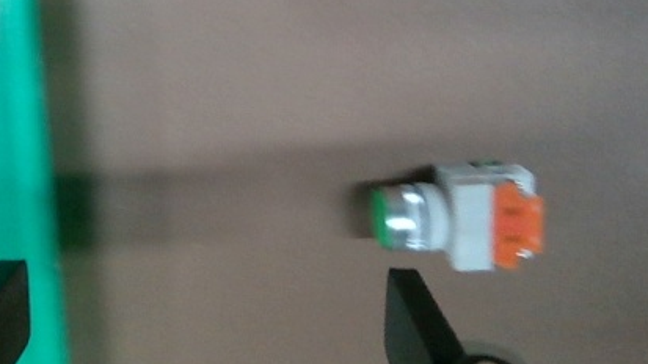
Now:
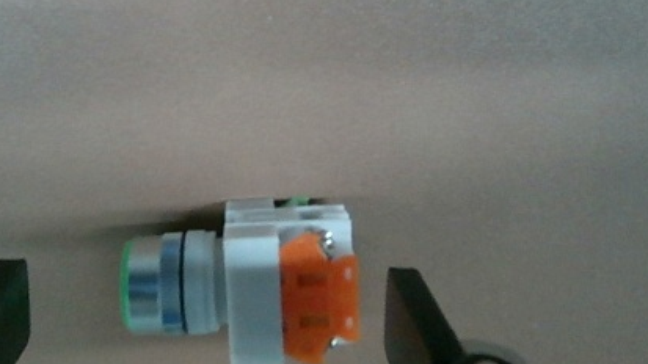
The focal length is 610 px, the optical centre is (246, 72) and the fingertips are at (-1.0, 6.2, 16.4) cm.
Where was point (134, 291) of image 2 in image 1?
[388, 222]
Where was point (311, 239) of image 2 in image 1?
[511, 185]
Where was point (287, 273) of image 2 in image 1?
[497, 207]
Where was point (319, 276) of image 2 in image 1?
[516, 209]
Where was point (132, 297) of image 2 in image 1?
[387, 226]
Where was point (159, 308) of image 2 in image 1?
[406, 233]
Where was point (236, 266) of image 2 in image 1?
[463, 203]
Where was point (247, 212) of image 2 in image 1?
[456, 170]
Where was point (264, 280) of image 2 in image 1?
[481, 212]
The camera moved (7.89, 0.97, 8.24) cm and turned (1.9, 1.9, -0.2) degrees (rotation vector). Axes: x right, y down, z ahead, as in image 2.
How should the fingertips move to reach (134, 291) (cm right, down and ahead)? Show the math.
Match in image 1: (388, 222)
Lens distortion: small
Without the rotation = (388, 222) rotated by (-1.9, -1.9, 0.2) degrees = (367, 243)
Parallax in x = 367 - 134 = 233 px
Pixels from centre = 367 - 246 = 121 px
Depth = (focal length × move right - pixels from centre × move ahead) / parallax = (610 × 7.89 - 121 × 8.24) / 233 = (4812.9 - 997.04) / 233 = 3815.86 / 233 = 16.4 cm
Right of the camera = (x - centre x) × depth / focal length = (134 - 246) × 16.4 / 610 = -3.0 cm
Down from the camera = (y - centre y) × depth / focal length = (291 - 72) × 16.4 / 610 = 5.9 cm
From the fingertips = (right, down, depth) - fingertips = (-3.0, 5.9, 16.4) - (-1.0, 6.2, 16.4) = (-2.0, -0.3, 0.0) cm
Between the fingers? maybe
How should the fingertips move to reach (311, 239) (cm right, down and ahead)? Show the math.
Match in image 1: (511, 185)
Lens distortion: small
Without the rotation = (511, 185) rotated by (-1.9, -1.9, 0.2) degrees = (489, 205)
Parallax in x = 489 - 311 = 178 px
Pixels from centre = 489 - 246 = 243 px
Depth = (focal length × move right - pixels from centre × move ahead) / parallax = (610 × 7.89 - 243 × 8.24) / 178 = (4812.9 - 2002.32) / 178 = 2810.58 / 178 = 15.8 cm
Right of the camera = (x - centre x) × depth / focal length = (311 - 246) × 15.8 / 610 = 1.7 cm
Down from the camera = (y - centre y) × depth / focal length = (239 - 72) × 15.8 / 610 = 4.3 cm
From the fingertips = (right, down, depth) - fingertips = (1.7, 4.3, 15.8) - (-1.0, 6.2, 16.4) = (2.7, -1.9, -0.6) cm
Between the fingers? no
